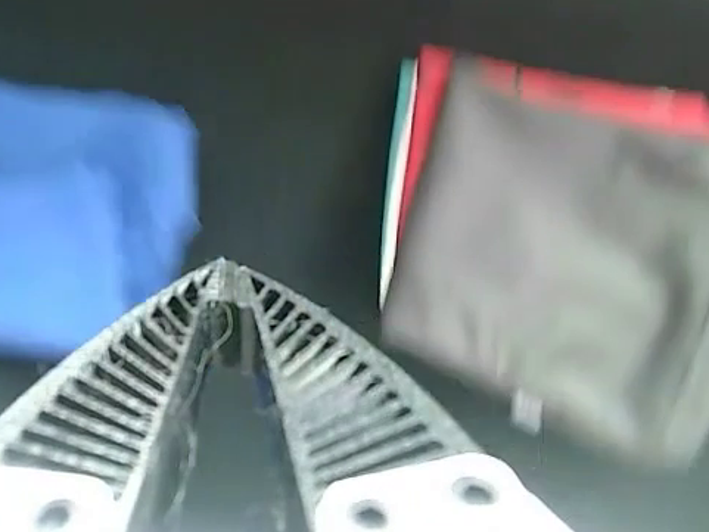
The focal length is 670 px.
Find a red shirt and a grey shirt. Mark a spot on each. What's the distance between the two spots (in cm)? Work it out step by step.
Red shirt: at (588, 93), depth ≈ 36.5 cm
Grey shirt: at (574, 229), depth ≈ 34.2 cm
Gap in the image plane ≈ 7.4 cm
Depth gap = 36.5 − 34.2 = 2.3 cm
Straight-line distance = √(gap in the image plane² + depth gap²) = √(7.4² + 2.3²) = 7.7 cm
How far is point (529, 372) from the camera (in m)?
0.320
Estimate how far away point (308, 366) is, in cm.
10.0
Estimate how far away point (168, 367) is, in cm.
10.0
